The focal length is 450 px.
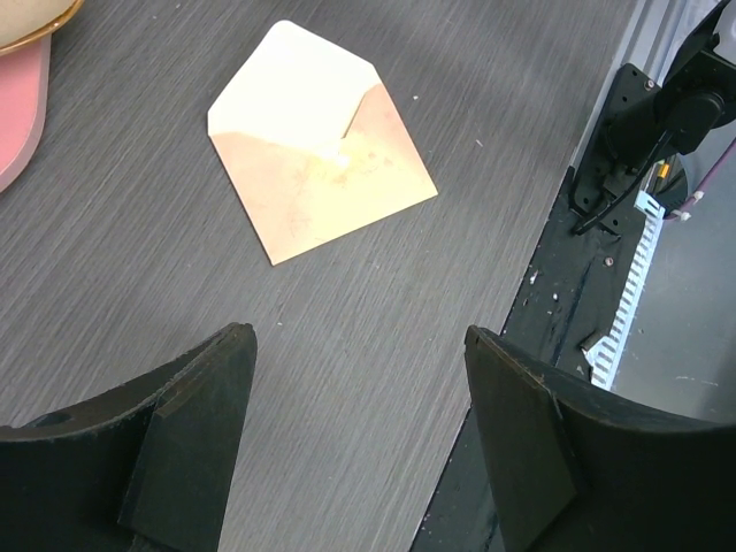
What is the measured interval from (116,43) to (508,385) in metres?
0.380

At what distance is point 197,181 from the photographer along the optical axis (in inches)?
13.34

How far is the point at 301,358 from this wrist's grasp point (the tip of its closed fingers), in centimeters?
20.2

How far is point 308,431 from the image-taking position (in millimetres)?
334

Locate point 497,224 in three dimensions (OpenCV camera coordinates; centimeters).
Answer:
(11.9, -5.0, 41.7)

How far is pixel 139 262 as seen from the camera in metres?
0.317

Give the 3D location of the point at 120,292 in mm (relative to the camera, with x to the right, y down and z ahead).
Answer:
(-172, 10, 310)

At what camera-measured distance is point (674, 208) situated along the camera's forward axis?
1.621 feet

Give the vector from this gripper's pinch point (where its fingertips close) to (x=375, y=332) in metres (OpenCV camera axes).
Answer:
(0.009, 0.025, 0.214)

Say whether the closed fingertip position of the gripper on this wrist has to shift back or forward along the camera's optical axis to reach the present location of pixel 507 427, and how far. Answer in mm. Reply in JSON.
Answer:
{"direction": "back", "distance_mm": 44}

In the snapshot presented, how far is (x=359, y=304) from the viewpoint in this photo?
36.3 cm

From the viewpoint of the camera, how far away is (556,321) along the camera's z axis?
1.375 feet

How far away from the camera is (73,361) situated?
29.5 cm

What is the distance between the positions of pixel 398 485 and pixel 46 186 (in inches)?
13.14

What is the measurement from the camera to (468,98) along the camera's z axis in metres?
0.431

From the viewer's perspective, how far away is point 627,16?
524 mm

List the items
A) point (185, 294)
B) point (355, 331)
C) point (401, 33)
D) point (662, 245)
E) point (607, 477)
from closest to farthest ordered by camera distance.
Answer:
point (607, 477) → point (185, 294) → point (355, 331) → point (401, 33) → point (662, 245)

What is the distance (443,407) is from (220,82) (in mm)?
318

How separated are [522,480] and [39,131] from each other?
1.145 feet

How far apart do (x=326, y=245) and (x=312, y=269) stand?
2.3cm

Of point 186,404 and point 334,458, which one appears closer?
point 186,404

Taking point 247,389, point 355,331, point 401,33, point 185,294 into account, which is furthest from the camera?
point 401,33

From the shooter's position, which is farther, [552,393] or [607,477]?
[552,393]

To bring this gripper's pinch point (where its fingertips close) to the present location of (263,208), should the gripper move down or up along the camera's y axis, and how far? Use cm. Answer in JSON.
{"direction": "up", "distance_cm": 7.2}

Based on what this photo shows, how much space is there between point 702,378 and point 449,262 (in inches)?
12.13

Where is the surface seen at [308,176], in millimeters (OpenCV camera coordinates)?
(-49, -82, 364)
